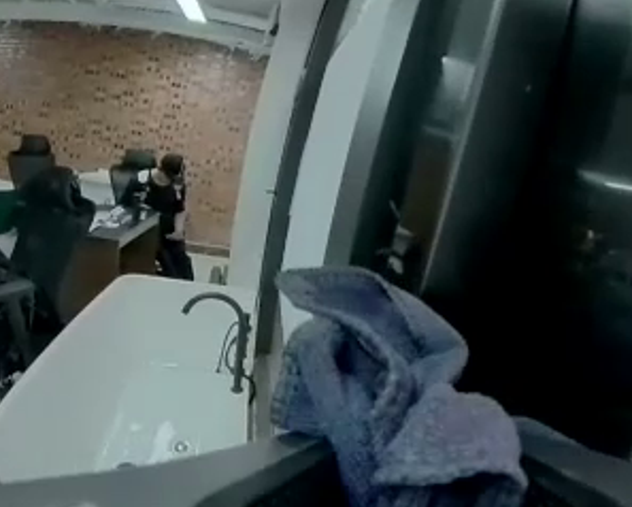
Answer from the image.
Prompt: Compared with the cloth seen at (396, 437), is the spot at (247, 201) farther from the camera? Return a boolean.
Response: True

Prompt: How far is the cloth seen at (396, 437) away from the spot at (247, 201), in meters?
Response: 2.640

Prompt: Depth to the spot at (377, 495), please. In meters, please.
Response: 0.077

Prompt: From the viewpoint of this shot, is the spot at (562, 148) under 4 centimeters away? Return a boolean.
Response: False

